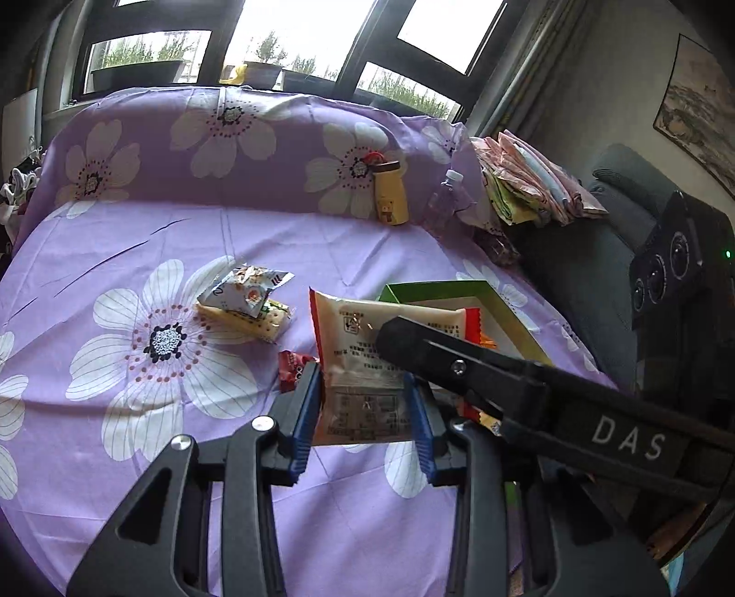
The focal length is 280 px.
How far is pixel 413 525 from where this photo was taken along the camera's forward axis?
0.626 ft

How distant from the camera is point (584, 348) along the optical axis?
591mm

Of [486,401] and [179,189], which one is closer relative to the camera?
[486,401]

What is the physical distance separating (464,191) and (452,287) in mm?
341

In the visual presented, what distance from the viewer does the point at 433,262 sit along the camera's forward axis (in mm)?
537

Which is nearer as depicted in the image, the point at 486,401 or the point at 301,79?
the point at 486,401

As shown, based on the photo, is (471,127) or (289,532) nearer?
(289,532)

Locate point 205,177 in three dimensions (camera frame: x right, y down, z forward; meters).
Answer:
(-0.309, -0.234, 0.434)

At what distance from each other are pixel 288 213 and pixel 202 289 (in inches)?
9.59

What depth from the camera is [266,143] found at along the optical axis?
45.8 centimetres

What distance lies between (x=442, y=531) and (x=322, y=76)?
1426mm

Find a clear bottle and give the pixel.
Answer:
[443,202]

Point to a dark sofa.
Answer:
[616,276]

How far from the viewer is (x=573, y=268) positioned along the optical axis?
2.246ft

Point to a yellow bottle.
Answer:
(391, 193)

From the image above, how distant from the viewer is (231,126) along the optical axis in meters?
0.412

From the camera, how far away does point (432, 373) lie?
0.296 ft

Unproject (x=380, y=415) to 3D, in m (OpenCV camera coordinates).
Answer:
(0.005, 0.048, 0.112)

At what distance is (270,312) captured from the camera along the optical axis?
30.1 centimetres

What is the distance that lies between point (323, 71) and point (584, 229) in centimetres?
119.9
